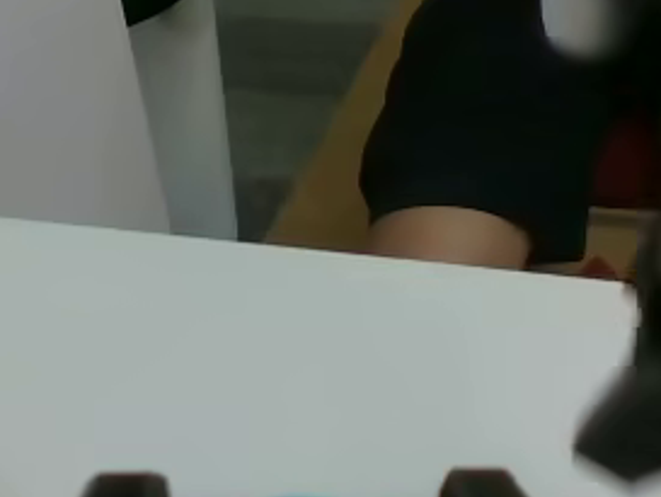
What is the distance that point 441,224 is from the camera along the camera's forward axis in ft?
3.71

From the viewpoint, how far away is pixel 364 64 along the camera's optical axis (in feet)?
6.94

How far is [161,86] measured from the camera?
1573mm

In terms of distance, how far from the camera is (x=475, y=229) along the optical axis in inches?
44.55

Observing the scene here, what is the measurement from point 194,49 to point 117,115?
0.48 meters

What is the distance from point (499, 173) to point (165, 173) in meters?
0.55

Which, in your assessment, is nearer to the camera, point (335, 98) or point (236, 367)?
point (236, 367)

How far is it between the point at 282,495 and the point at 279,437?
3.5 cm

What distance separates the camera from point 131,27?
1475mm

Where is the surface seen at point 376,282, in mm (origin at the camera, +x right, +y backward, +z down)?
(23, -723, 17)

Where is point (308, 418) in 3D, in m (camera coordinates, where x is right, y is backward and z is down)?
(-0.010, -0.648, 0.075)

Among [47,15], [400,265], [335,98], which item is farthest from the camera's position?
[335,98]

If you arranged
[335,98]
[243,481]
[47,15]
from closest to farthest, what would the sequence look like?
[243,481] < [47,15] < [335,98]

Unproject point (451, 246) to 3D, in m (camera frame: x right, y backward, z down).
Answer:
(0.092, -1.122, -0.002)

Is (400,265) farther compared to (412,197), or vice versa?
(412,197)

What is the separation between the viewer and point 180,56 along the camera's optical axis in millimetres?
1601

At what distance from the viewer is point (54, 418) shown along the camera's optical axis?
2.177ft

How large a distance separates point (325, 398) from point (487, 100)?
58.0 centimetres

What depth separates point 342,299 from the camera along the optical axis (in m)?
0.71

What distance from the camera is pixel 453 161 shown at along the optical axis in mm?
1160

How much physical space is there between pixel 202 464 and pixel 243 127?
1.48m

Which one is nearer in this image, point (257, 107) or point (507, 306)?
point (507, 306)

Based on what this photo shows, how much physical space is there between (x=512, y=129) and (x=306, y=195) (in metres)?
0.57
